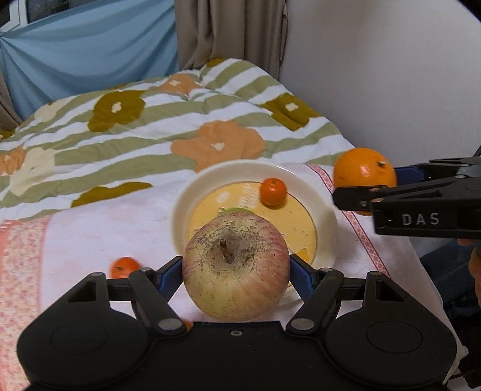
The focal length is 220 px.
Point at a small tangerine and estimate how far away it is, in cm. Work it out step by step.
Location: (272, 191)
Opposite edges: (259, 193), (287, 193)
Apparent size = 287 − 259 = 28 px
Real size ≈ 3.6 cm
Depth = focal length × real size / apparent size = 220 × 3.6 / 28 = 28.3 cm
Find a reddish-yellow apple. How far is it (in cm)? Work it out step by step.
Location: (236, 266)
Opposite edges: (182, 266), (289, 266)
Apparent size = 289 − 182 = 107 px
Real size ≈ 6.3 cm
Depth = focal length × real size / apparent size = 220 × 6.3 / 107 = 13.0 cm
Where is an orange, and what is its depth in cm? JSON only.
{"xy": [363, 173], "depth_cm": 15.2}
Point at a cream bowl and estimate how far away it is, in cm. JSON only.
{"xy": [327, 217], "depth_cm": 26.4}
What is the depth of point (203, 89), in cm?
88.1
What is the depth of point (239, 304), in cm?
11.2
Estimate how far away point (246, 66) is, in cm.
89.1
